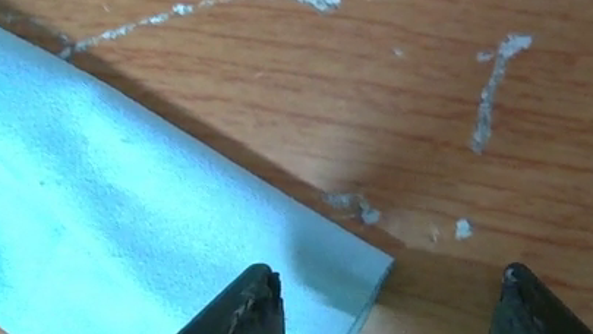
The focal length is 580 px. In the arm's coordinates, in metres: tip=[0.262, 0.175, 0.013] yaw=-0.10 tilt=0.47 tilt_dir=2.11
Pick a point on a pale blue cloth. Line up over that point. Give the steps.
Pale blue cloth: at (81, 219)
Going straight down, the gripper lands at: (397, 272)
Error right in the picture ≈ -0.064 m
Error up in the picture ≈ 0.007 m
Picture right, in the arm's axes = (cos(yaw), sin(yaw)) = (cos(-0.10), sin(-0.10)) = (0.995, -0.100)
Picture up, in the arm's axes = (-sin(yaw), cos(yaw)) = (0.100, 0.995)
Move = error right × picture right + error up × picture up = -0.064 × (0.995, -0.100) + 0.007 × (0.100, 0.995) = (-0.063, 0.013) m
Goal = tip + move = (0.262, 0.175) + (-0.063, 0.013) = (0.199, 0.188) m
Length of the move = √((-0.063)² + 0.013²) = 0.064 m
Lined up already (within 0.02 m)? 0.064 ≥ 0.02, so no
